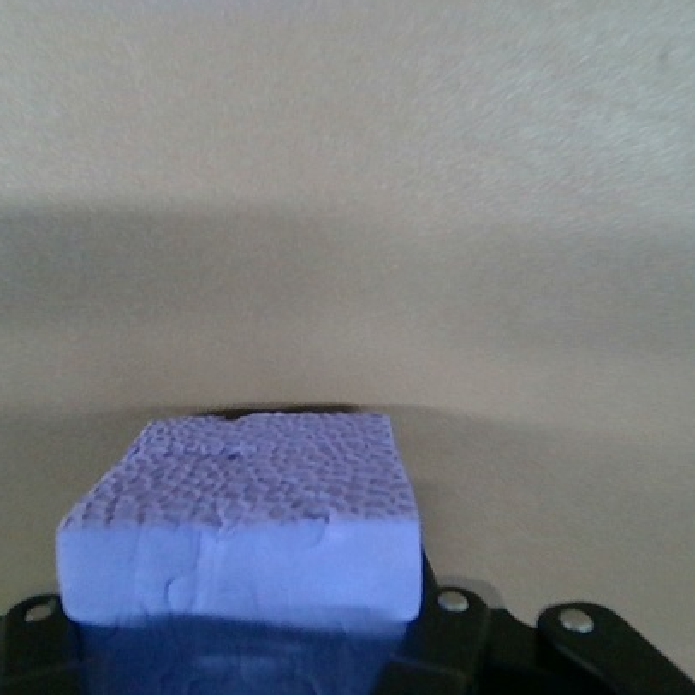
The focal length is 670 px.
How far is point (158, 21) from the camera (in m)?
0.16
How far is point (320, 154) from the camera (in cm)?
16.3
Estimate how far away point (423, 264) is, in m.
0.17
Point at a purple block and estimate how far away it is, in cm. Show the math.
Pixel: (264, 516)
Edges: (64, 521), (418, 521)
Apparent size = 418 - 64 = 354 px
True size ~ 5.5 cm
Depth = focal length * true size / apparent size = 670 * 5.5 / 354 = 10.4 cm
